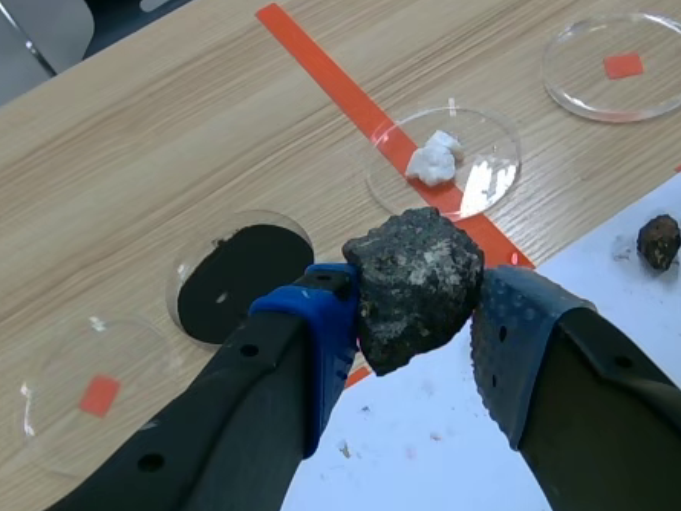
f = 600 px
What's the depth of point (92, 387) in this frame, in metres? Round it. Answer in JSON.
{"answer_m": 0.34}
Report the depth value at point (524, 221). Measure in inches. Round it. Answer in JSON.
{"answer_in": 13}
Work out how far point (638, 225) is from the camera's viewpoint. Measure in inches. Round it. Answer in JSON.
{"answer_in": 12}
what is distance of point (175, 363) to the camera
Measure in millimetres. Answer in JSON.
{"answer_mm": 332}
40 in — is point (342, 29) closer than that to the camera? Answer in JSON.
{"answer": true}
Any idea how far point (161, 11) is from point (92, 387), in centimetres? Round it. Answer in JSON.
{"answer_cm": 95}
